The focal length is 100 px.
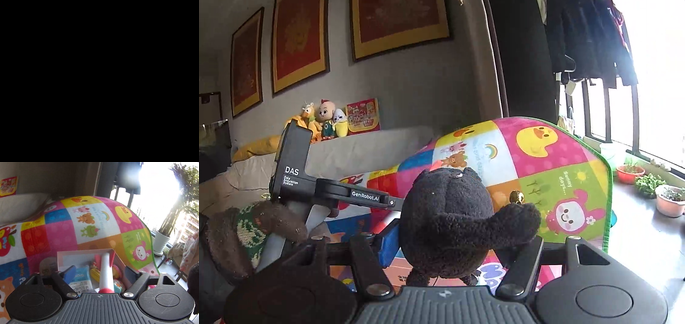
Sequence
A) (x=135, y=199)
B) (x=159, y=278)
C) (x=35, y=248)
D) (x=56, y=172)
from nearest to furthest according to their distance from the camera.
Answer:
(x=159, y=278), (x=35, y=248), (x=56, y=172), (x=135, y=199)

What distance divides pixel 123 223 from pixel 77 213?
220 mm

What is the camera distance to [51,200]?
0.722m

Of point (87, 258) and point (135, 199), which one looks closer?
point (87, 258)

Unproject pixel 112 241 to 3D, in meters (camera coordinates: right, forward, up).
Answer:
(0.056, 0.410, 0.006)

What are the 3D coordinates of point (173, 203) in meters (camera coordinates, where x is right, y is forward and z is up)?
(1.315, 1.225, 0.698)

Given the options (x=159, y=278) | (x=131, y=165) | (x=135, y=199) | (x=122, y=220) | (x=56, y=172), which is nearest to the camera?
(x=159, y=278)

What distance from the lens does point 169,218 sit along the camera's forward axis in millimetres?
1349

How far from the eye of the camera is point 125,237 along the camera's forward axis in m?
0.440

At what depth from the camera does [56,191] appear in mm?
886

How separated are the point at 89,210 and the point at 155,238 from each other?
159.6 centimetres

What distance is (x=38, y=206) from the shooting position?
0.696 m

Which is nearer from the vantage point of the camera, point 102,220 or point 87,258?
point 87,258

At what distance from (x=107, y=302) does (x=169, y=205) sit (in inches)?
85.10

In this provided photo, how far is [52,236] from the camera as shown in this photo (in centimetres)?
30.4

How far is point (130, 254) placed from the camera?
0.440 meters

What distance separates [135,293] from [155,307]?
2.0cm

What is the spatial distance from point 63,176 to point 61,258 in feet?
3.270

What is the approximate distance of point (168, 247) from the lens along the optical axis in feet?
5.401

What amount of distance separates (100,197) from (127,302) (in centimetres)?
60.6

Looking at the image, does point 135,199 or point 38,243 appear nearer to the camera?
point 38,243

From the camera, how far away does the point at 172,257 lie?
0.854 m

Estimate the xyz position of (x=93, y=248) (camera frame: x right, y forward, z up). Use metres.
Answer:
(-0.025, 0.372, -0.023)
